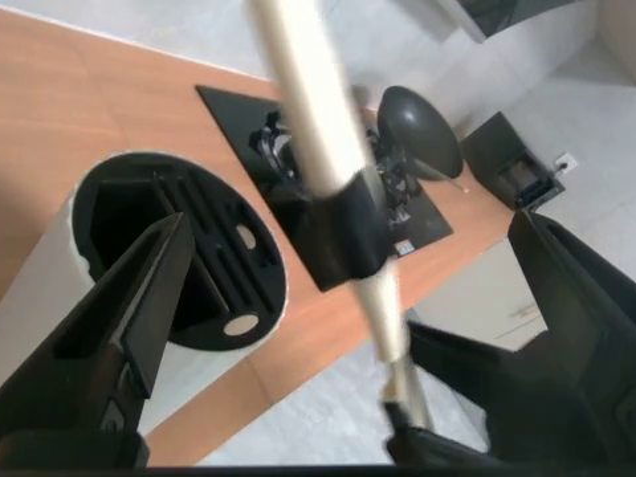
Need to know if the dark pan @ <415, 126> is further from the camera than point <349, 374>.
no
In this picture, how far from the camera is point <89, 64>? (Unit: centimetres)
It's about 56.7 cm away.
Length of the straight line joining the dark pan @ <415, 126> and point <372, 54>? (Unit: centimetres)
Approximately 24.4 cm.
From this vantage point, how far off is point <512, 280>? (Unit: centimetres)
Depth: 191.0 cm.
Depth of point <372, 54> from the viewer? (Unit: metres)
It's roughly 0.992 m from the lens.
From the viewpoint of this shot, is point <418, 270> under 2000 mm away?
yes
